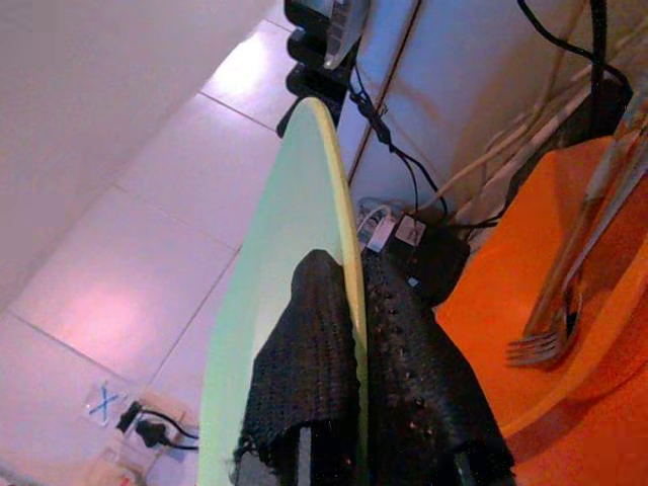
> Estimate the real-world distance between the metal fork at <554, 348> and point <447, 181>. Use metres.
0.313
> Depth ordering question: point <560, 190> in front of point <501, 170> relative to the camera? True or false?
true
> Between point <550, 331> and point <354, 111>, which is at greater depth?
point <354, 111>
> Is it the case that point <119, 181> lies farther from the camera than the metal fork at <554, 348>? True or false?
true
